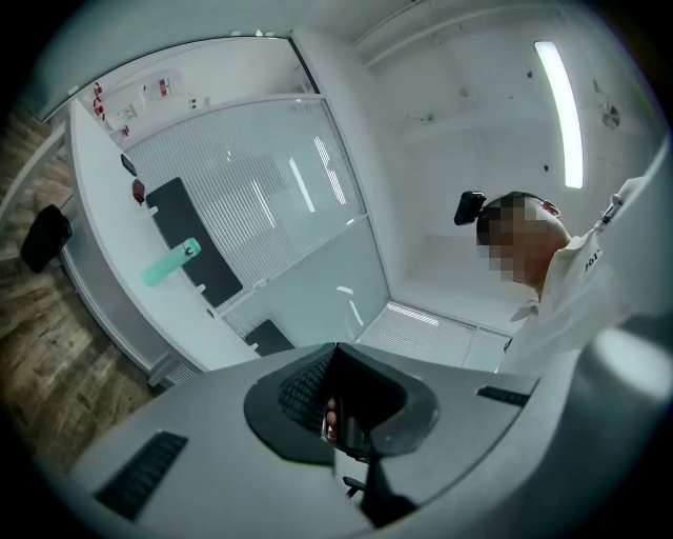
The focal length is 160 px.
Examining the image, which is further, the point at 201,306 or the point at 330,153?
the point at 330,153

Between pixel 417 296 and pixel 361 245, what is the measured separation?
1144 millimetres

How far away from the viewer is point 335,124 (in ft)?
4.005

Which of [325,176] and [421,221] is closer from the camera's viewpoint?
[325,176]

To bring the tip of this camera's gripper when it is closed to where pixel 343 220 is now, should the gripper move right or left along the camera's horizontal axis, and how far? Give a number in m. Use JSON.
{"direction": "right", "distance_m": 0.065}

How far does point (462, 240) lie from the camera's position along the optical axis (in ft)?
7.387

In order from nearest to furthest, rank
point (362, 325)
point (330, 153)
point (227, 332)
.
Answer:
point (227, 332), point (330, 153), point (362, 325)

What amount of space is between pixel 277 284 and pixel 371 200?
4.295 ft

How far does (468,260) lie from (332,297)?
2.322 metres

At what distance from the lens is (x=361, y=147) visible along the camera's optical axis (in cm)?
145.3

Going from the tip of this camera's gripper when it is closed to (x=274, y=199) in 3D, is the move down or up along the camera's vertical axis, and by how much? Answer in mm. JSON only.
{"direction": "up", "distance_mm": 547}

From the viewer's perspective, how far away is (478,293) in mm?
1656

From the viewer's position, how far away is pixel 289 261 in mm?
1209

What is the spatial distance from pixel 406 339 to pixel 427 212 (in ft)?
6.759

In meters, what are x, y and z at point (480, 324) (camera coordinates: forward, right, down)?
(1.345, 1.598, 0.635)

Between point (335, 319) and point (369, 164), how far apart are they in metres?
1.723

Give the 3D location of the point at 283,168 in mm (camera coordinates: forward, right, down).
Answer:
(1053, -393, -742)

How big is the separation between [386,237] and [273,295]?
4.805ft

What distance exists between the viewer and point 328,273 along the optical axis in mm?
1460

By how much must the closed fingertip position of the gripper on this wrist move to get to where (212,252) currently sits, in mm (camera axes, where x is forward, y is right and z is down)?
(723, -761, -148)

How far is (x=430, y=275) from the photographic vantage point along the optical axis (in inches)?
89.32

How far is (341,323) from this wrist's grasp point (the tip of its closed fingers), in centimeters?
165.4

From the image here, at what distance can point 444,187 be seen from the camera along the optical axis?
196.1 cm

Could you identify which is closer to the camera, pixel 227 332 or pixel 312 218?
pixel 227 332

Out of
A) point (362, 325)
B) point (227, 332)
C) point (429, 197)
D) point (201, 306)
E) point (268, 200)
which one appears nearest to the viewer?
point (201, 306)

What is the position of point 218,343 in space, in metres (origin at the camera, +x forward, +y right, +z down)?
(0.632, -0.576, 0.375)

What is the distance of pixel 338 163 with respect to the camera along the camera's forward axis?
4.421 feet
